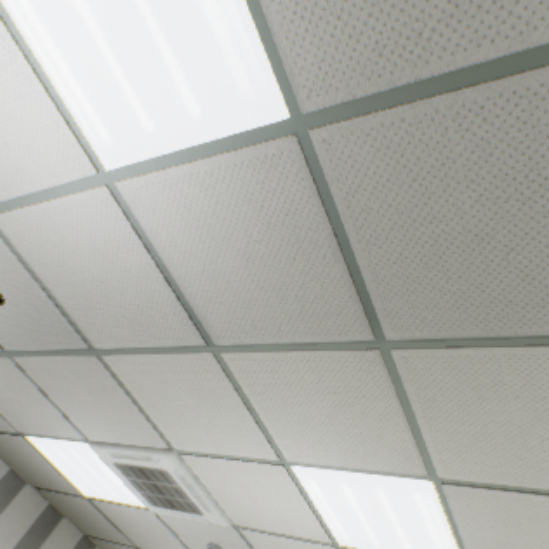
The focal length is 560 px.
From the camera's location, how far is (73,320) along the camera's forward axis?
3466mm

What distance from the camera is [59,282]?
327 centimetres

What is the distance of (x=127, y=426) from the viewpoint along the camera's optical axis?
409 cm

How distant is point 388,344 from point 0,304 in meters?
2.59

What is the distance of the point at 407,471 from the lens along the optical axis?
9.62 ft

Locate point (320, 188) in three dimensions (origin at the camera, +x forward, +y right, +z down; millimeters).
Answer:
(2143, 176, -297)

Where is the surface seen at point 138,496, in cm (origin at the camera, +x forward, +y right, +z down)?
(478, -122, 200)

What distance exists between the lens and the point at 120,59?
2200 mm

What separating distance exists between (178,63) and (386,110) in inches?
29.6

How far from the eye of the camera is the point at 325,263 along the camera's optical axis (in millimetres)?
2322

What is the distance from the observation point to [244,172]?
7.36ft

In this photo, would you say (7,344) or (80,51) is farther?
(7,344)

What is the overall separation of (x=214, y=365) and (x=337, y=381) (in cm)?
76

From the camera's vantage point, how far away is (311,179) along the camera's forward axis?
6.96 feet

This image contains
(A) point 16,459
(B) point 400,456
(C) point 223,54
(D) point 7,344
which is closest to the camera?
(C) point 223,54

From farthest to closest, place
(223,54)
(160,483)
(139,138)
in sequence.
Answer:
(160,483) > (139,138) > (223,54)

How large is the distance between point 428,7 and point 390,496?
2561 mm

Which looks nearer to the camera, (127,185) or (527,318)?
(527,318)

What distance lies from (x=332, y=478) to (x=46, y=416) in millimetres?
2625

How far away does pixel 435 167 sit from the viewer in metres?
1.88

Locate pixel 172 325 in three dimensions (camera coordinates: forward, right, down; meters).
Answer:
(3.05, -0.55, 0.30)

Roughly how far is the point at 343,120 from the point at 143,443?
3.12m

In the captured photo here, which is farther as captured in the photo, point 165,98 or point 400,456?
point 400,456
